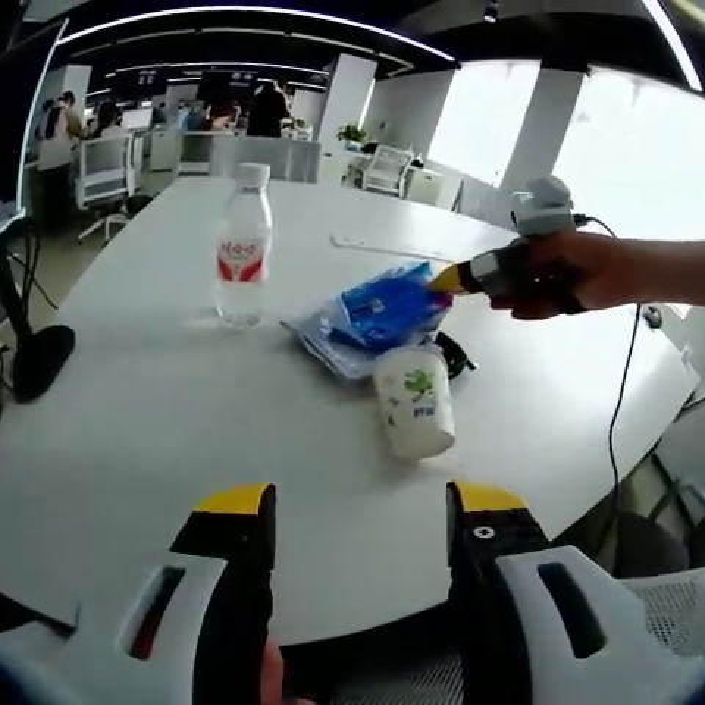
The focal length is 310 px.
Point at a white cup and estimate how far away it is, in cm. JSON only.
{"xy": [414, 400], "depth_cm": 23.3}
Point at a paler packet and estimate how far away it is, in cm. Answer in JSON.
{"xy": [319, 337], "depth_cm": 30.9}
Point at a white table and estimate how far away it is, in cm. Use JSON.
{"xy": [176, 426], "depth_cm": 21.3}
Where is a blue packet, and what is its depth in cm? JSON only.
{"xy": [382, 309], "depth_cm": 34.5}
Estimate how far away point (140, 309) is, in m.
0.300
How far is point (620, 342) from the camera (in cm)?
66.0
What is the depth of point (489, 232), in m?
1.134
